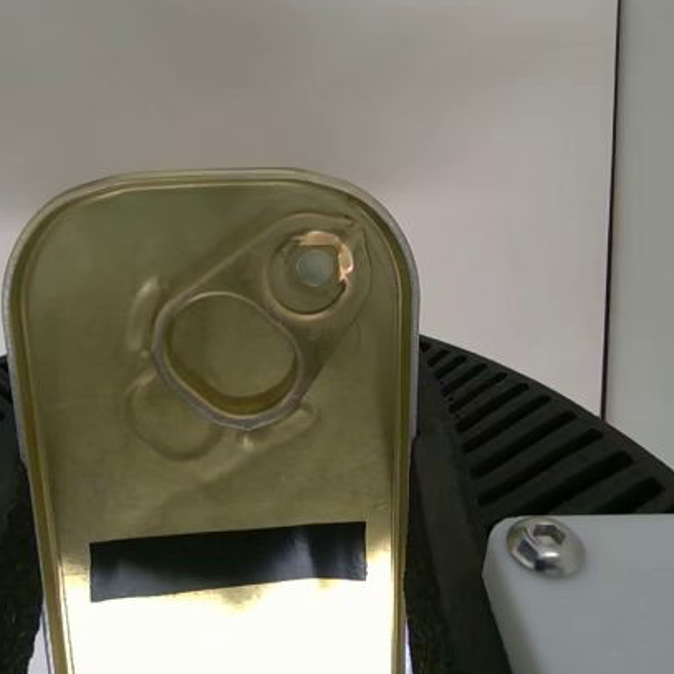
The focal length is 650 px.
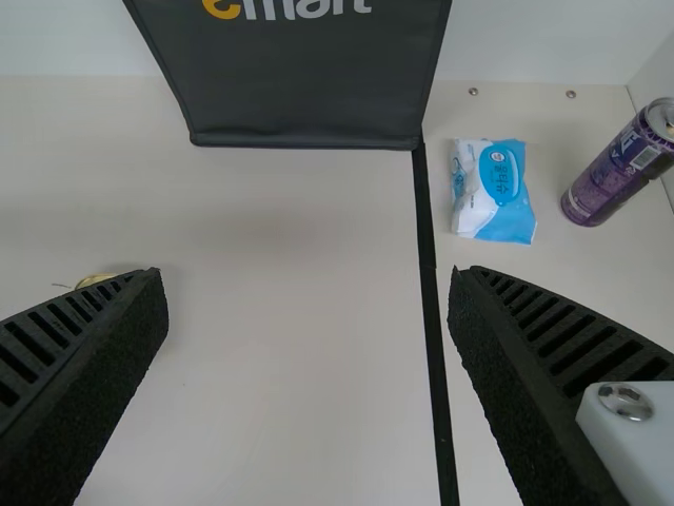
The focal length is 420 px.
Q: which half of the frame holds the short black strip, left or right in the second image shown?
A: right
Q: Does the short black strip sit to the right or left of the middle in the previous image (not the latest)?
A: left
